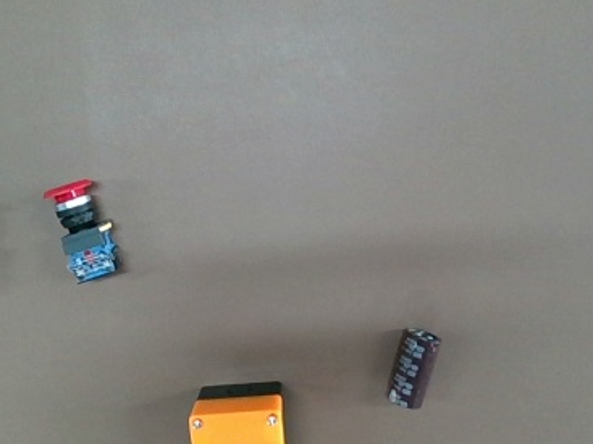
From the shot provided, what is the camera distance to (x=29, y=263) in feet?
1.721

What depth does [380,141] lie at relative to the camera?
1.690 ft

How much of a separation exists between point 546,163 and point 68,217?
39.0cm

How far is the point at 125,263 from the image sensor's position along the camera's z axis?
0.526 metres

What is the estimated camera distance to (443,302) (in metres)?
0.533

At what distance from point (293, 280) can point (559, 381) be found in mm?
252

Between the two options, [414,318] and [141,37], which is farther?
[414,318]

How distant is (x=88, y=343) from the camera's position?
0.534 meters

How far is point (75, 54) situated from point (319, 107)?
0.654 feet

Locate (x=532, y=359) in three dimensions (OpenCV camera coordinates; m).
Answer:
(0.206, 0.120, 0.541)

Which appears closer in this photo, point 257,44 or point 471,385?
point 257,44

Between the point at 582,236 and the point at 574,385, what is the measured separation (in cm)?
13.3

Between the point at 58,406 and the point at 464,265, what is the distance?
37.4 centimetres

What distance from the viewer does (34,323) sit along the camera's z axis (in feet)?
1.743

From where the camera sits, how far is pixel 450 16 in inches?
19.81

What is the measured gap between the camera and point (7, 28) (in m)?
0.500

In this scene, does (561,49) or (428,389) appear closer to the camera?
(561,49)

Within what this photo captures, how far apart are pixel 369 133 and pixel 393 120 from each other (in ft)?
0.072

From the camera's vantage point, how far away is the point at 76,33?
50.1 centimetres

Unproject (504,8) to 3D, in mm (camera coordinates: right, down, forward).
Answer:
(164, -168, 503)

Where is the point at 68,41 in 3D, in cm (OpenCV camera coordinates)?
(-18.1, -14.4, 50.2)
